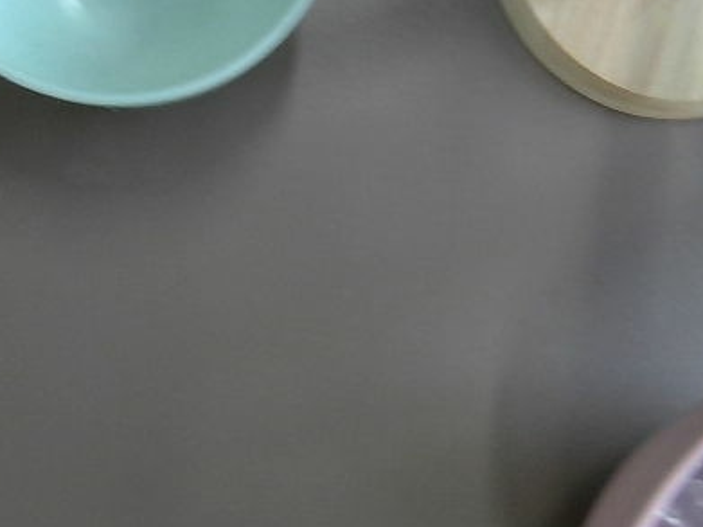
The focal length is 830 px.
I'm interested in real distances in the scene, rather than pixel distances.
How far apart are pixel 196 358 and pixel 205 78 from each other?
3.91 inches

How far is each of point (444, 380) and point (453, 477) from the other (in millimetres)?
35

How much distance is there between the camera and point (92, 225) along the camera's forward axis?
0.30m

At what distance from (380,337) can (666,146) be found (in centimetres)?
13.3

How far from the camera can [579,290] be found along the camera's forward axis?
1.026 ft

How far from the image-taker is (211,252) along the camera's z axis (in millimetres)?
300

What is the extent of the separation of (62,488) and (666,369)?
225 mm

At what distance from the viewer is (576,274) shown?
1.027 ft

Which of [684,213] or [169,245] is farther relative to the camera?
[684,213]

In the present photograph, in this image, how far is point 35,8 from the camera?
289 millimetres

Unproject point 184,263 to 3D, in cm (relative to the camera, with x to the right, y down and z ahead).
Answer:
(-6.0, 0.0, 29.9)

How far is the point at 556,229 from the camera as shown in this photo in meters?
0.31

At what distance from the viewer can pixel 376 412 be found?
0.994 ft

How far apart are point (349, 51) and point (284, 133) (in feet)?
0.13

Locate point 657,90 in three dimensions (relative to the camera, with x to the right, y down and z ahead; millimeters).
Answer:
(113, -64, 307)

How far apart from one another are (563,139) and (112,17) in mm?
173

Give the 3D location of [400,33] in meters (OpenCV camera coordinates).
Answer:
(0.018, -0.086, 0.310)

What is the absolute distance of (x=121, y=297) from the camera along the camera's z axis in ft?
0.97

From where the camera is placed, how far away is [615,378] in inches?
12.30
